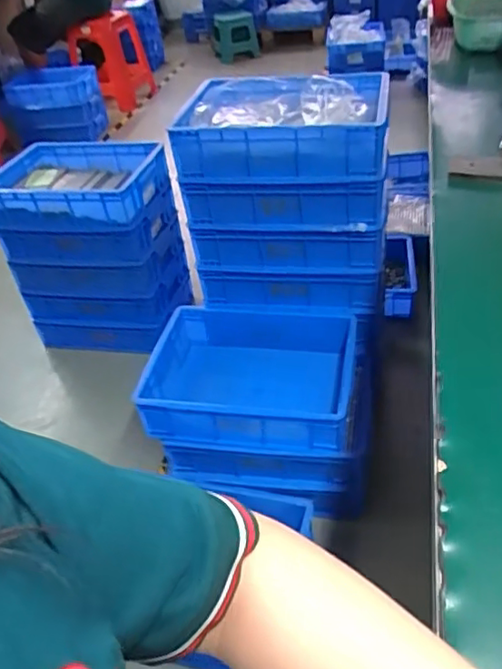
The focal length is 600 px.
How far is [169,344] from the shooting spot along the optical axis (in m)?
1.307

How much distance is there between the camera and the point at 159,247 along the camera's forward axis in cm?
167.4

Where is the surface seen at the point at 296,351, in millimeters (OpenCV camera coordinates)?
(102, 38, 1332)

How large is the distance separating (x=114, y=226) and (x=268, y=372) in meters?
0.523

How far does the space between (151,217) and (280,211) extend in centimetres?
49.8

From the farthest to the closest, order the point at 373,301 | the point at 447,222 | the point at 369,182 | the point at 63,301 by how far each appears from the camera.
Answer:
the point at 63,301
the point at 373,301
the point at 369,182
the point at 447,222

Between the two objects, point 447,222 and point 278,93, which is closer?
point 447,222

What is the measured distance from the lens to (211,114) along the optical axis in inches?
46.99

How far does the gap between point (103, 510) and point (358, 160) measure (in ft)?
3.014

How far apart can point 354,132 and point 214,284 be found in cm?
45.7

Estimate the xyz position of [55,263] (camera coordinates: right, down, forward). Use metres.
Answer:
(-0.501, -0.183, 1.554)

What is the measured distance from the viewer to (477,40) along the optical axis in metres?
1.113

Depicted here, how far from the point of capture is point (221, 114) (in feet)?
3.941

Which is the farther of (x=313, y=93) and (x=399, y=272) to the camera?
(x=399, y=272)

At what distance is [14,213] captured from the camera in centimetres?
150.5

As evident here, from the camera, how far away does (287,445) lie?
1.162 meters

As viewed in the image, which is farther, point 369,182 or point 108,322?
point 108,322

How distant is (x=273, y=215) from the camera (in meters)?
1.171

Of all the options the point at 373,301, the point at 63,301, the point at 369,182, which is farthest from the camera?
the point at 63,301

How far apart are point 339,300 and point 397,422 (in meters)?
0.399

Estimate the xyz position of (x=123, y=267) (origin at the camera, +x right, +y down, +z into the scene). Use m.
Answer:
(-0.325, -0.172, 1.539)

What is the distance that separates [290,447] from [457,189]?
24.01 inches

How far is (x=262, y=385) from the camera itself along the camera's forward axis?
129.1 cm
